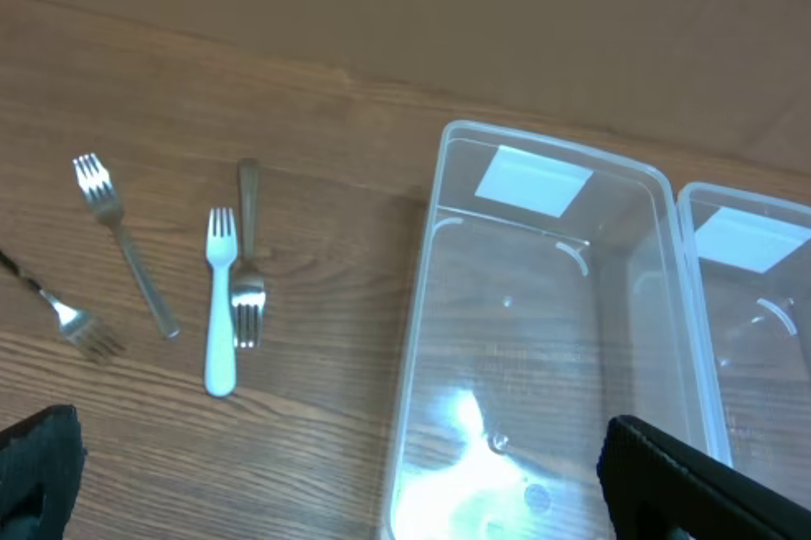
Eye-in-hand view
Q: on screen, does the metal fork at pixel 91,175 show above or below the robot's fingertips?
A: above
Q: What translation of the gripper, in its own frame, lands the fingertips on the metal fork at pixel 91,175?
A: left 21.9 centimeters, down 7.6 centimeters and forward 36.9 centimeters
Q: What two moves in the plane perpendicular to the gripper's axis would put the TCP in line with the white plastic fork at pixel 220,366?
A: left 9.1 centimeters and down 17.9 centimeters
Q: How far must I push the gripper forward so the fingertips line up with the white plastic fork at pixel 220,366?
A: 24.1 centimeters
